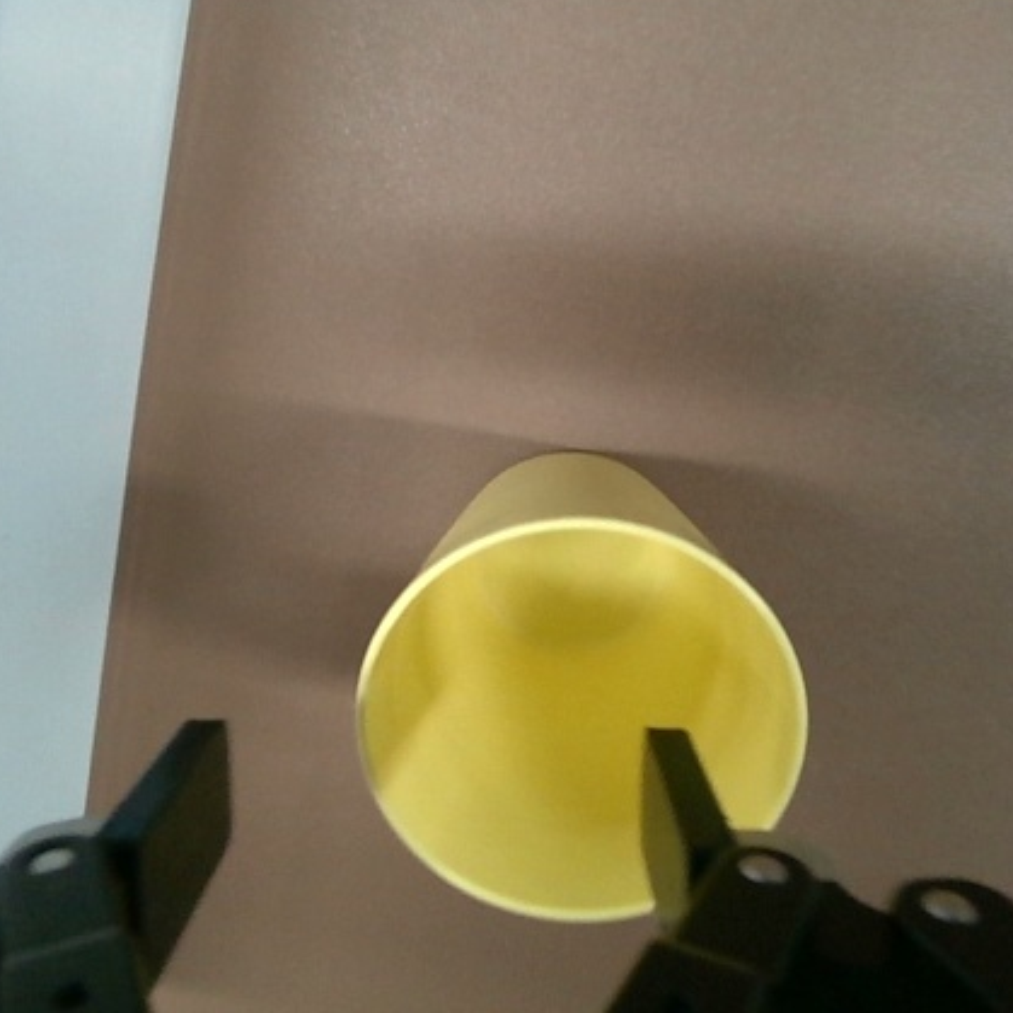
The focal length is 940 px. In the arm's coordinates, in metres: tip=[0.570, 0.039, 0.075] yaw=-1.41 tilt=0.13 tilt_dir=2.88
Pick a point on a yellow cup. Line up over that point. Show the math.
Yellow cup: at (574, 620)
Going straight down, the gripper lands at: (456, 688)
Offset right in the picture ~ 0.027 m
Offset up in the picture ~ 0.001 m
Picture right, in the arm's axes = (cos(yaw), sin(yaw)) = (cos(-1.41), sin(-1.41)) = (0.160, -0.987)
Picture up, in the arm's axes = (-sin(yaw), cos(yaw)) = (0.987, 0.160)
Move = offset right * picture right + offset up * picture up = 0.027 * (0.160, -0.987) + 0.001 * (0.987, 0.160) = (0.005, -0.026) m
New position = tip + move = (0.570, 0.039) + (0.005, -0.026) = (0.575, 0.013) m
Length of the move = sqrt(0.005**2 + (-0.026)**2) = 0.026 m
Lined up before the move (within 0.02 m)? 0.026 >= 0.02, so no
